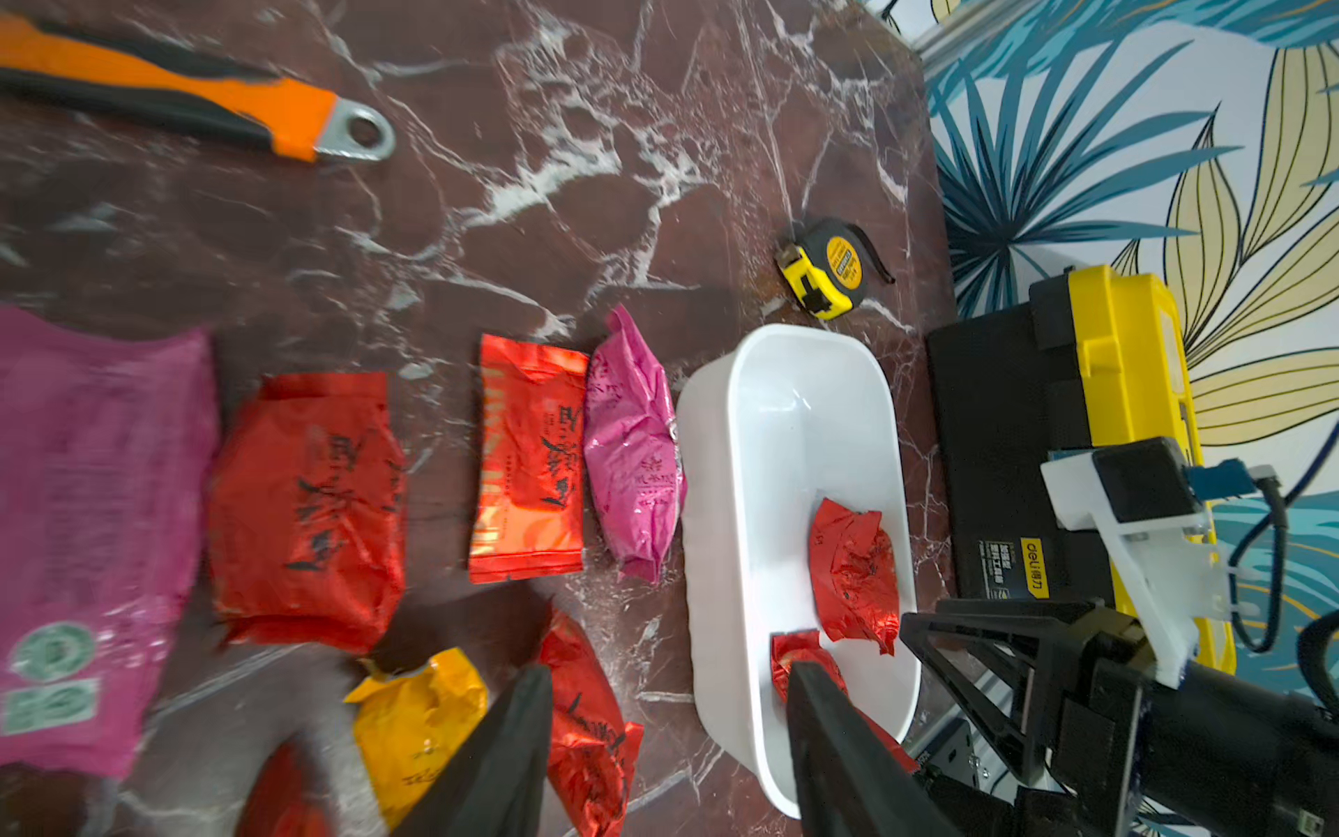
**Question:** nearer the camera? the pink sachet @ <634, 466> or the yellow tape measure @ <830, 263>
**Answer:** Of the two, the pink sachet @ <634, 466> and the yellow tape measure @ <830, 263>, the one nearest the camera is the pink sachet.

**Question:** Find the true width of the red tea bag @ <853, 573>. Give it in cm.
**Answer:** The red tea bag @ <853, 573> is approximately 5.7 cm in width.

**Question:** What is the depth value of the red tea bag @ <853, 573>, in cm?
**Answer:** The picture puts the red tea bag @ <853, 573> at a depth of 32.5 cm.

